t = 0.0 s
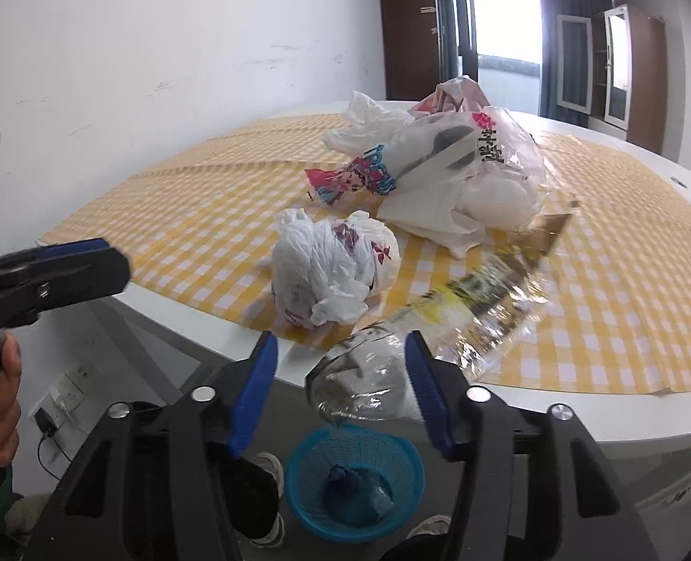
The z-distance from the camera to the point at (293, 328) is 15.3 cm.
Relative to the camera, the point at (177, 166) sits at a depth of 47.9 cm.
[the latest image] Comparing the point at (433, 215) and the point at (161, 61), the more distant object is the point at (161, 61).
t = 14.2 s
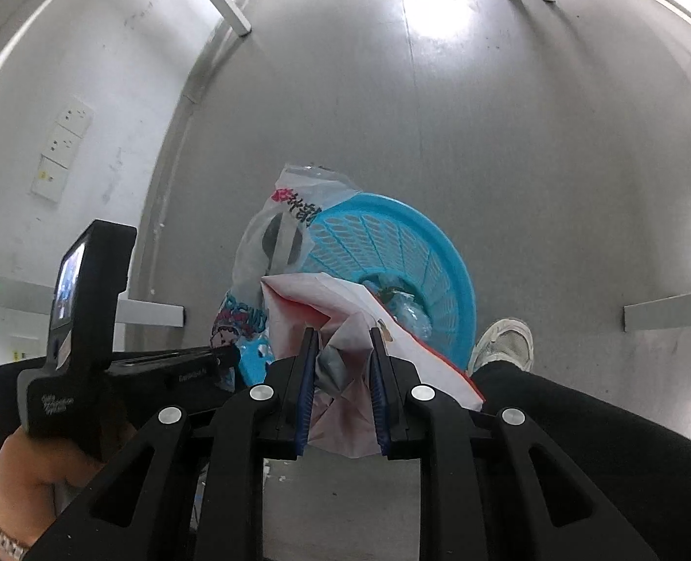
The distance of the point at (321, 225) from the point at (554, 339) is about 44.4 cm.
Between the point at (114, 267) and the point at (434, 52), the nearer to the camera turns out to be the point at (114, 267).
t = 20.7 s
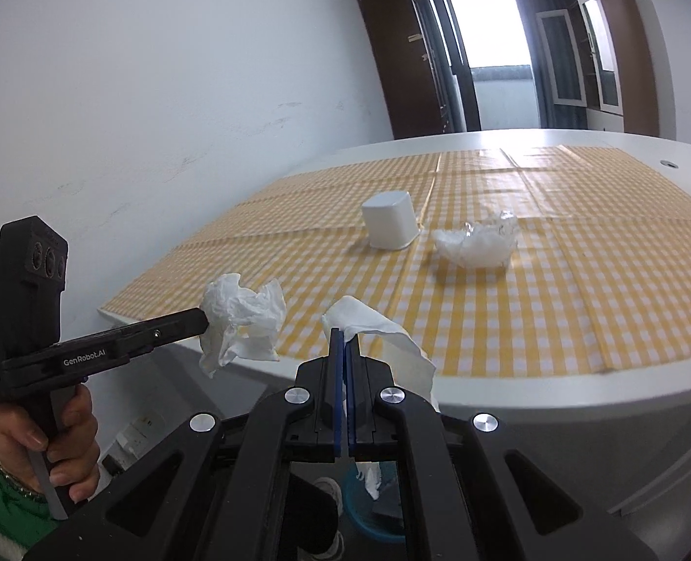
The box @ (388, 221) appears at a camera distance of 36.8 cm.
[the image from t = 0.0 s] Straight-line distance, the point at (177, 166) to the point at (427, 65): 219.7 cm.
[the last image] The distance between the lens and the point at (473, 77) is 271.4 cm.
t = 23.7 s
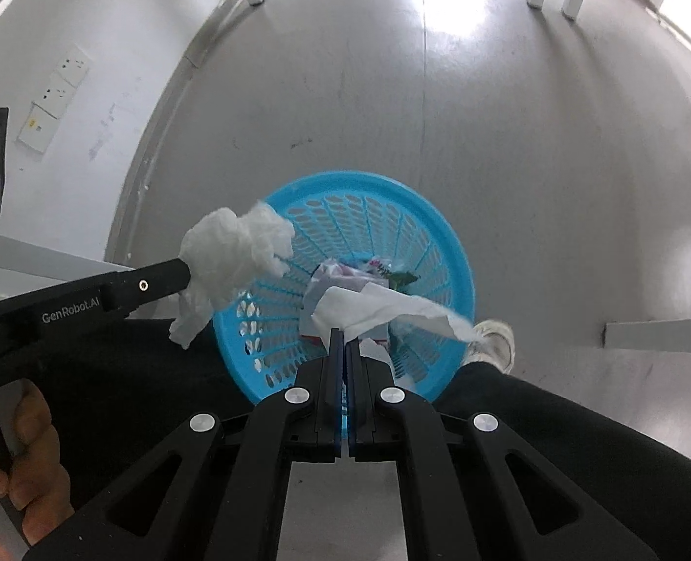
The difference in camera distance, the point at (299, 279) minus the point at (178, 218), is -15.7 cm.
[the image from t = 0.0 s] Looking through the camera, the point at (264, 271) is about 19.5 cm away.
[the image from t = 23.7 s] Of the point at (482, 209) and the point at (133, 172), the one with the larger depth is the point at (133, 172).
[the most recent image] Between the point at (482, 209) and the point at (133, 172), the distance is 83.1 cm.
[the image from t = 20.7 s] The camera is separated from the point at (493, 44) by 232.8 cm.
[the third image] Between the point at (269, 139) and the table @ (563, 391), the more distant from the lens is the point at (269, 139).
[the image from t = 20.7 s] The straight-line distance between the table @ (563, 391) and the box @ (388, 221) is 27.7 cm.
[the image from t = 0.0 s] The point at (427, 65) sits 182.8 cm from the camera.
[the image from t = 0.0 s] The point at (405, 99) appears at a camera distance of 208.5 cm.
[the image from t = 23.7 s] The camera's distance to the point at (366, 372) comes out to 10.4 cm.
